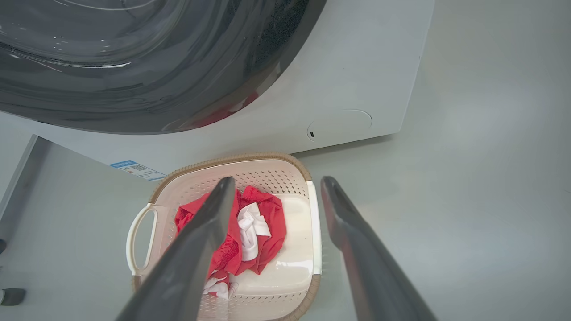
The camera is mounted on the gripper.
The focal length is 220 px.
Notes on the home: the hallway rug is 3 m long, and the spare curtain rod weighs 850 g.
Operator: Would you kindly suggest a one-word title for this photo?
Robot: Laundry
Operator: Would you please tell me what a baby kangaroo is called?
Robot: A baby kangaroo is called a joey.
Operator: Judge whether the surface at [436, 115] lies more than 29 in away from the camera.
Robot: No.
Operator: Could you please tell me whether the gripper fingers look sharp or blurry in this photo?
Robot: Rather blurry
Operator: Give me the depth of the surface at [465, 230]. Tell me briefly.
Robot: Somewhere near 12.6 in.
Operator: Could you estimate how far the surface at [249, 110] is from the camera? Tell me briefly.
Robot: About 13.0 in.
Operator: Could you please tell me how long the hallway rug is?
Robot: The hallway rug is 3 m long.
Operator: Quick one: depth of the basket at [232, 159]? Tell me briefly.
Robot: 13.8 in or so.
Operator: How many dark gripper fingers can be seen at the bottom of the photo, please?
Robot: Two
